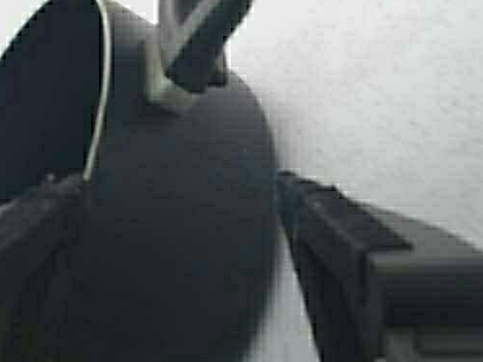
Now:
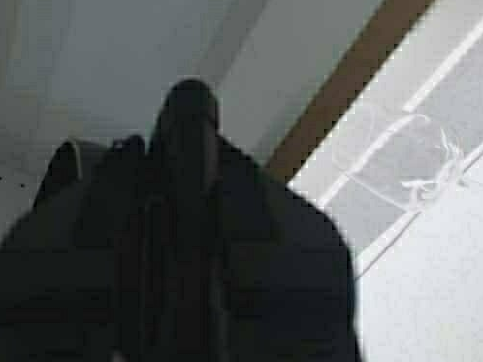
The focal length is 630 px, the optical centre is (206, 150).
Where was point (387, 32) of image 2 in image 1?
out of view
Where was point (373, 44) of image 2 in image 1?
out of view
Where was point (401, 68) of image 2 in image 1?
out of view
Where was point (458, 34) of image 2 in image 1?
out of view
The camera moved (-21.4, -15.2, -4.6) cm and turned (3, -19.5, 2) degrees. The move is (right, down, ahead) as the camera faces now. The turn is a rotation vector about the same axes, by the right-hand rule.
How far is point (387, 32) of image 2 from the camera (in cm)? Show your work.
Match in image 1: out of view, so can't triangulate
Estimated depth ≈ 24.3 cm
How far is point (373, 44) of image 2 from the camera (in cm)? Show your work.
Match in image 1: out of view, so can't triangulate
Estimated depth ≈ 24.8 cm
